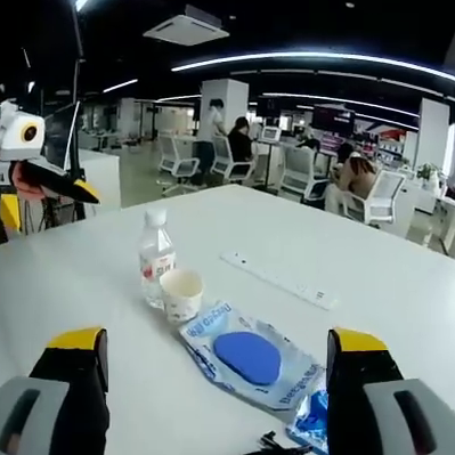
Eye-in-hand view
A curtain drawn across the picture starting from the left side would cover which first, the small white cup seen at (183, 287) or the power strip seen at (309, 293)?
the small white cup

Counting items across the picture from one side, which side, left or right, should you count from for the bottle seen at (157, 257) to be counted before the power strip seen at (309, 293)?
left

For someone behind the camera facing the same way, is the bottle seen at (157, 257) on their right-hand side?
no

